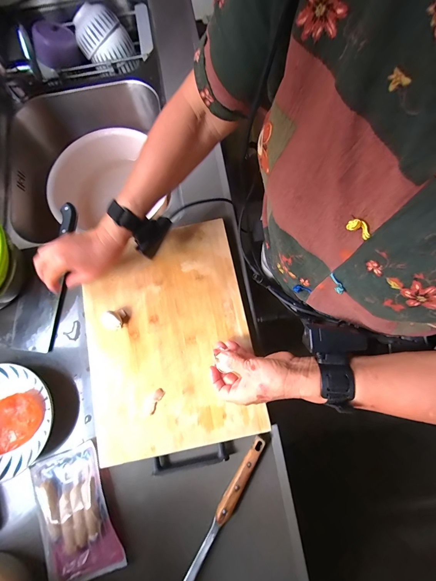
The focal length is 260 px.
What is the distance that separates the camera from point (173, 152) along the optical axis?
0.36 m

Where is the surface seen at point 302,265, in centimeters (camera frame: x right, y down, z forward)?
(10.1, -3.0, 31.1)

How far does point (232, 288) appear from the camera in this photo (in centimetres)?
46.9

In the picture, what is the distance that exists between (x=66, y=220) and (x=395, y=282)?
1.841 ft

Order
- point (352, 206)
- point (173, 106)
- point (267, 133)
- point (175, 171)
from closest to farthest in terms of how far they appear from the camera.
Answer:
point (352, 206), point (267, 133), point (173, 106), point (175, 171)

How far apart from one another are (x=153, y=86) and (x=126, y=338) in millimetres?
592

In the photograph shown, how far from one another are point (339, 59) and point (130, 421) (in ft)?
1.63

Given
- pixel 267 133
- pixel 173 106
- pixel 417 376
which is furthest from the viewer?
pixel 173 106

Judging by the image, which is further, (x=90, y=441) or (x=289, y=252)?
(x=90, y=441)

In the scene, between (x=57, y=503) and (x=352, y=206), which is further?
(x=57, y=503)

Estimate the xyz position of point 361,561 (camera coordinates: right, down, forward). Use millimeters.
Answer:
(257, 484, 467)

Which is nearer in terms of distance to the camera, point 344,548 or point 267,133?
point 267,133

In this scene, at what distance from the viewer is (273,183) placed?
0.807ft

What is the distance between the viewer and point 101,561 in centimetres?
39.9

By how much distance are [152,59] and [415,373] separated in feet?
2.83

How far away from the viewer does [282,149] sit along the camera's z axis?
0.756ft

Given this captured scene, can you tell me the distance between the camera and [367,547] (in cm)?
48.7

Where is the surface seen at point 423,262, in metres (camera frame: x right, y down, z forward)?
(0.144, -0.020, 0.184)

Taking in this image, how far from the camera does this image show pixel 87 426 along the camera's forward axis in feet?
1.49

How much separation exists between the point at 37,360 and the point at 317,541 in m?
0.60

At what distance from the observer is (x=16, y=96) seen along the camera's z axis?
0.63m

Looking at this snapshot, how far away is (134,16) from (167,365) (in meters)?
0.93

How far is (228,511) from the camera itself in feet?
1.31
